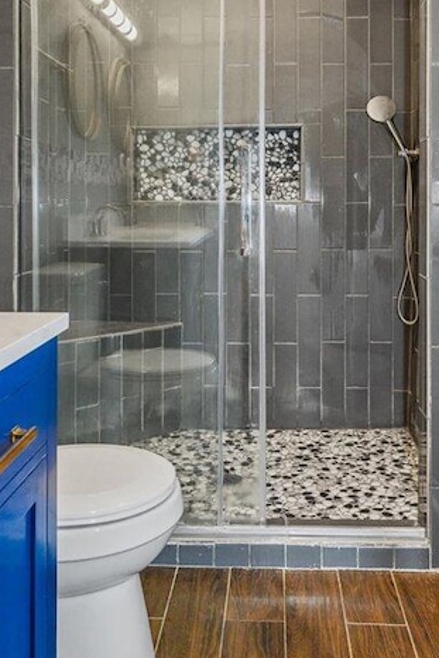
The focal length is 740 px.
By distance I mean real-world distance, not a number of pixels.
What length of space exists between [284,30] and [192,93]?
1.25 metres

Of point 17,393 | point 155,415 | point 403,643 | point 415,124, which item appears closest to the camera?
point 17,393

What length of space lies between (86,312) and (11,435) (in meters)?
1.26

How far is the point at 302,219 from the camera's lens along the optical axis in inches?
129

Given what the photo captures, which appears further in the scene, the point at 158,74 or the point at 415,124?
the point at 415,124

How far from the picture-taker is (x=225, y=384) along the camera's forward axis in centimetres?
226

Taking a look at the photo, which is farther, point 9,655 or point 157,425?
point 157,425

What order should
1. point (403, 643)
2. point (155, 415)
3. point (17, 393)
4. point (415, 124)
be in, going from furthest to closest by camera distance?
point (415, 124), point (155, 415), point (403, 643), point (17, 393)

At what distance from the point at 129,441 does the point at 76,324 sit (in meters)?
0.39

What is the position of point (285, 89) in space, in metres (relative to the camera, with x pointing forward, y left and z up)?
(3.15, -0.30, 1.07)

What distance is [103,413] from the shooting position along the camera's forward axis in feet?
7.57

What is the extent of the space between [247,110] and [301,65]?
1164 mm

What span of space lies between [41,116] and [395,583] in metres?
1.70

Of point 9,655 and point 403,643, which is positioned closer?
point 9,655

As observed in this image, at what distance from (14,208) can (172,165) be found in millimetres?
490

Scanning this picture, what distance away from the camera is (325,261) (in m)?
3.29

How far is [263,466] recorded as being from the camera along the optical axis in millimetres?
2322

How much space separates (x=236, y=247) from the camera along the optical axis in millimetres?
2195

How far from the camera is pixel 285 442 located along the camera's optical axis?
328cm

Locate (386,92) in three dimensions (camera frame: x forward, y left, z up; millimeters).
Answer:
(3108, -735, 1038)

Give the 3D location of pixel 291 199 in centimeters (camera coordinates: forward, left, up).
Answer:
(326, -32, 58)

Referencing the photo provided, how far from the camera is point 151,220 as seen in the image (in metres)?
2.17

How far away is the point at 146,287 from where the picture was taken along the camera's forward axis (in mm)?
2229
